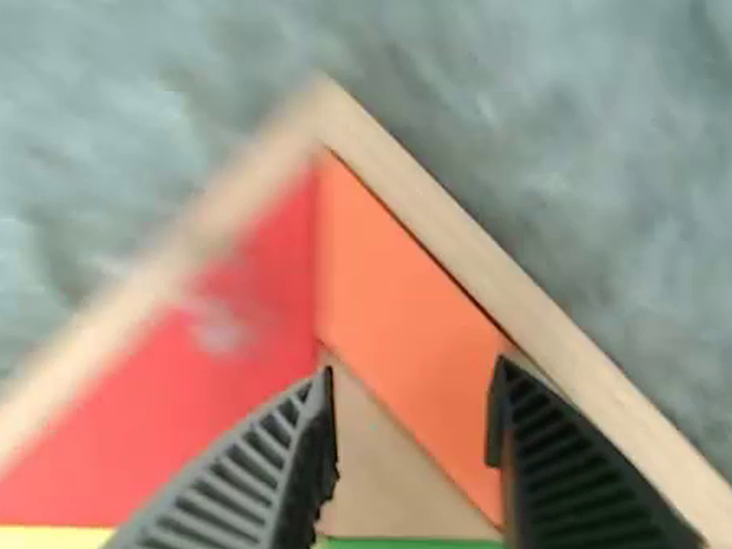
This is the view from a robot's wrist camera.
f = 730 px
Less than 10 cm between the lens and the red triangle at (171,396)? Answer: No.
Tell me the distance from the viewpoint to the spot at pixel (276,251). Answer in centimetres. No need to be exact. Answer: Looking through the camera, the spot at pixel (276,251) is about 14 cm away.
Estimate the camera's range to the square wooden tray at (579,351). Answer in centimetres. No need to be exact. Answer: Seen from the camera, the square wooden tray at (579,351) lies at a depth of 13 cm.
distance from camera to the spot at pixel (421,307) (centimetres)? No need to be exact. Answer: From the viewpoint of this photo, the spot at pixel (421,307) is 14 cm away.
